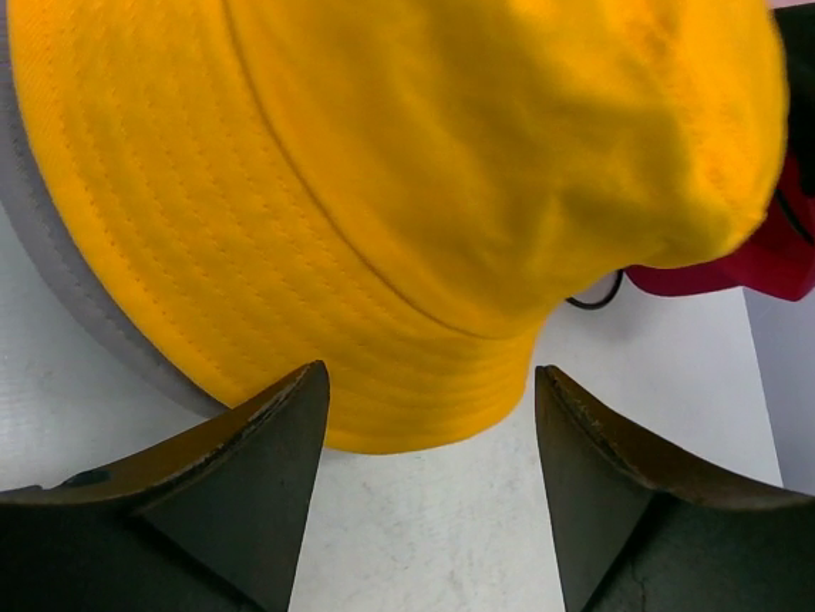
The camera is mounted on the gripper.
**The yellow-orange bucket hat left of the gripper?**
yep

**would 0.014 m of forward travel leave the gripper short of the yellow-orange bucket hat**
yep

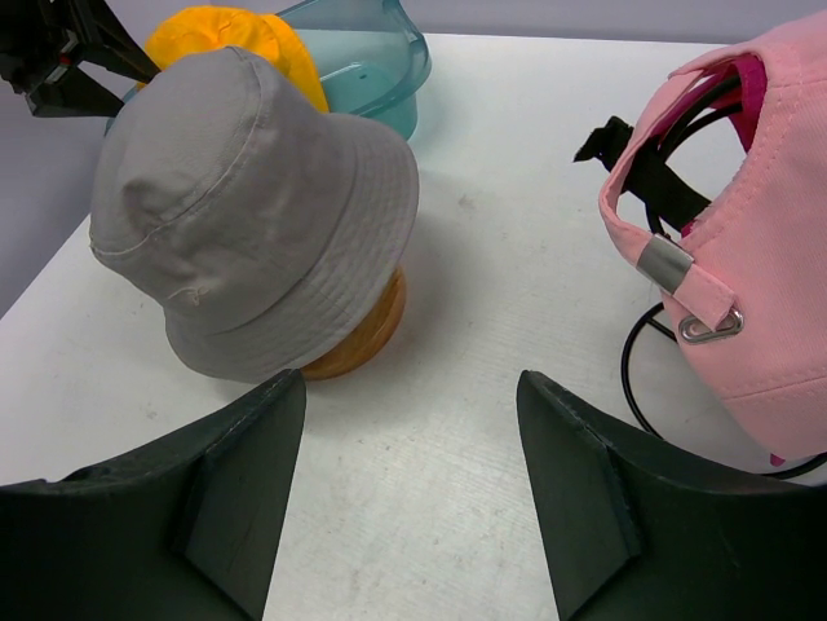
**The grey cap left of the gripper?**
yep

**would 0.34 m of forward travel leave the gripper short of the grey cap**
nope

